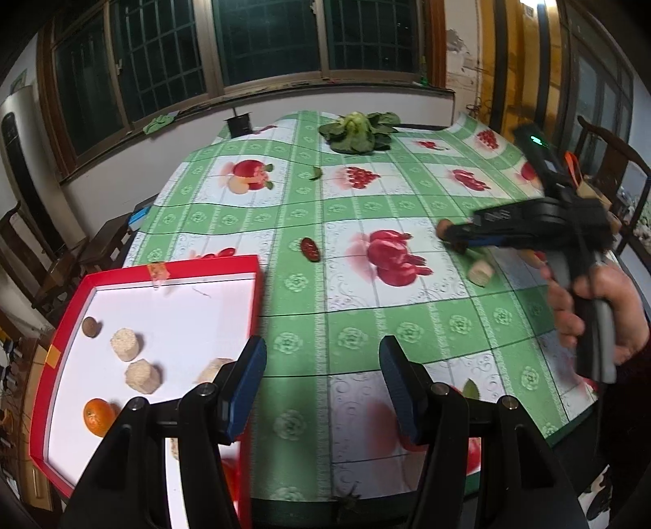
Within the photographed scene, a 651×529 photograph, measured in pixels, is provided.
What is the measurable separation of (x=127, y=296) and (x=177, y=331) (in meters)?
0.11

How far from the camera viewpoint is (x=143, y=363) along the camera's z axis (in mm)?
153

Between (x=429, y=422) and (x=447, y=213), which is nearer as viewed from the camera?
(x=429, y=422)

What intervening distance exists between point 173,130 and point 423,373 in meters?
1.55

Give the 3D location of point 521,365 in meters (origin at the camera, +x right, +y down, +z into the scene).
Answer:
(0.171, 0.078, 0.156)

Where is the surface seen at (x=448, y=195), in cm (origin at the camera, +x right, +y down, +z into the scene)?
(19.7, -12.5, 34.3)

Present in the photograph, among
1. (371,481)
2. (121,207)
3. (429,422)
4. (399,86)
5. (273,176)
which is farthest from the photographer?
(121,207)

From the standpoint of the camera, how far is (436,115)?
117.9 cm

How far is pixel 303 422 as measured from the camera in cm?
15.2

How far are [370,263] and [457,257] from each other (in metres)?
0.10

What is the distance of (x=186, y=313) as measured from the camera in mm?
215

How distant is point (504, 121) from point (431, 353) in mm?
1613

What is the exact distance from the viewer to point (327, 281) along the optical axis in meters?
0.24

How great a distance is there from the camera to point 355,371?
0.18 meters

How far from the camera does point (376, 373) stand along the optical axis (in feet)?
0.57

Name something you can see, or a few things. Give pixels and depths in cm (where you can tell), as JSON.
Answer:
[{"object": "brown fruit", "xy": [91, 328]}, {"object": "dark date", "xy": [309, 249], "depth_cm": 25.8}, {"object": "red tray", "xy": [254, 294], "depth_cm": 20.2}, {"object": "orange", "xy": [97, 416]}, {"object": "leafy vegetable", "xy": [355, 130], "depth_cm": 46.8}, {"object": "small black box", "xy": [238, 124], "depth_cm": 48.6}]

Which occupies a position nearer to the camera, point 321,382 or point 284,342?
point 321,382

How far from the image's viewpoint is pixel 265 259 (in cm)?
27.1
